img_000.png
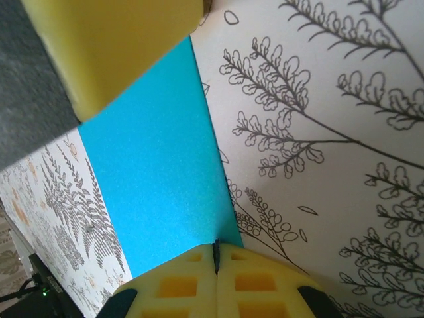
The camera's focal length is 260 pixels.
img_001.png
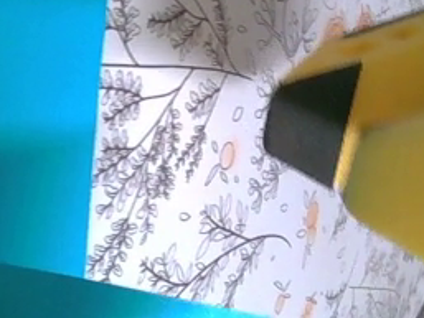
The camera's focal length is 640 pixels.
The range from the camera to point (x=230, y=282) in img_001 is 219 millimetres.
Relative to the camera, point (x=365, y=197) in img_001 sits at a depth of 106 millimetres.
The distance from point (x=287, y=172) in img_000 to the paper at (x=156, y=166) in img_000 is 56 millimetres.
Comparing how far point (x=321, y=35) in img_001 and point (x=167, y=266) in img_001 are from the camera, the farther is point (x=321, y=35) in img_001.
